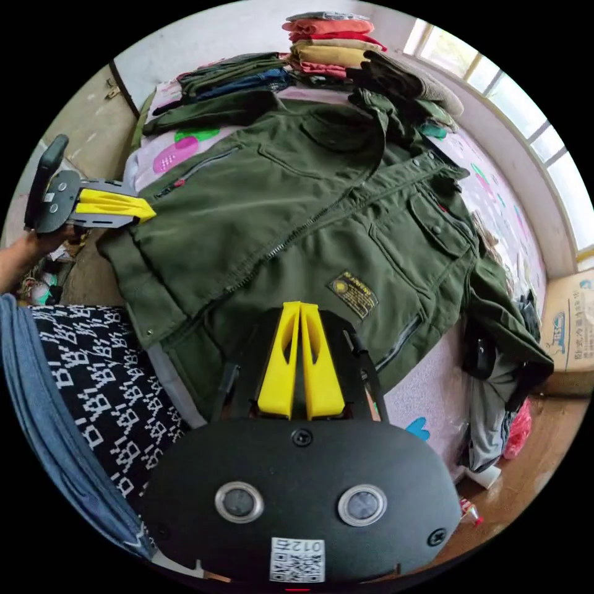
Question: How far from the camera would you say the point at (438,204) is?
(A) 69.3 cm (B) 33.8 cm
Answer: B

Question: Does the point at (393,314) or the point at (408,241) sit farther from the camera?
(A) the point at (408,241) (B) the point at (393,314)
Answer: A

Question: Check the photo: how much farther is the point at (450,260) than the point at (333,411)?
(A) 13.3 cm (B) 24.3 cm
Answer: B

Question: Give me the range from the camera to the point at (367,204).
(A) 88.3 cm (B) 31.6 cm (C) 52.8 cm (D) 147.8 cm
Answer: B

Question: Checking: how far is the point at (408,239) from my camera right now?
(A) 14.8 cm (B) 30.7 cm (C) 21.3 cm (D) 44.3 cm
Answer: B

